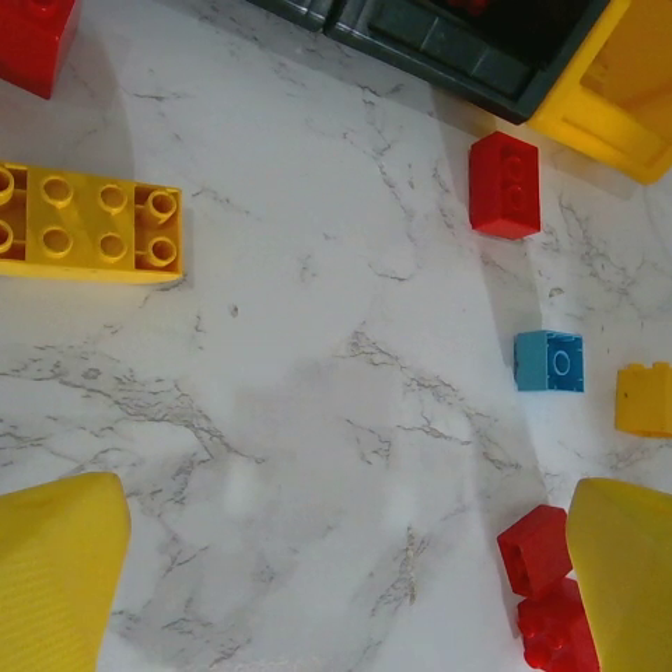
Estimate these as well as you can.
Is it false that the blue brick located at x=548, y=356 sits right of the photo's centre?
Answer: no
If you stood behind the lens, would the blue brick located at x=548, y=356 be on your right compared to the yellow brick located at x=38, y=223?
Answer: yes
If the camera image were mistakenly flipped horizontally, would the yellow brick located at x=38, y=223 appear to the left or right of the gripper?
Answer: right
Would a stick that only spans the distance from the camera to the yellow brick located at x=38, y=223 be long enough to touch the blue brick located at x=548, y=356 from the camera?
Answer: no
